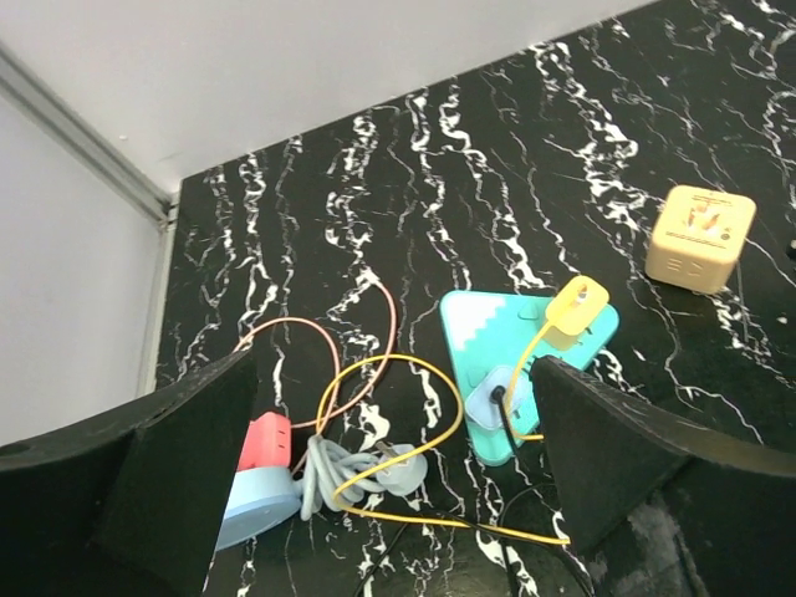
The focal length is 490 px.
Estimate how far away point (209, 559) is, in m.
0.116
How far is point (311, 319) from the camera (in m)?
0.487
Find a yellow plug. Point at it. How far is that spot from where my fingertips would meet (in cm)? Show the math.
Where the fingertips would meet: pixel (393, 366), depth: about 14.9 cm
Yellow plug: pixel (703, 224), depth: about 34.5 cm
Forward = object depth - fingertip depth = 34.5 - 14.9 = 19.6 cm
Right of the fingertips: about 22.0 cm
Down from the fingertips: about -7.6 cm
Straight-line distance = sqrt(forward^2 + right^2 + down^2) = sqrt(19.6^2 + 22.0^2 + (-7.6)^2) = 30.4 cm
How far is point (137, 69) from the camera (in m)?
0.538
